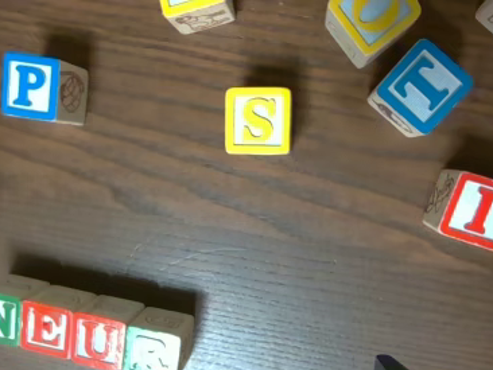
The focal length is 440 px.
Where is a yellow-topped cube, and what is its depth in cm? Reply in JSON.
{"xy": [257, 105], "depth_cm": 19.9}
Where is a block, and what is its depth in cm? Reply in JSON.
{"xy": [422, 89], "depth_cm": 18.8}
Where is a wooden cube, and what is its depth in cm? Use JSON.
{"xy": [476, 203], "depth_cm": 19.4}
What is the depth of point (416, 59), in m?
0.186
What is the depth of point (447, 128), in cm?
21.7
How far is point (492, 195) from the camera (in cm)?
19.2
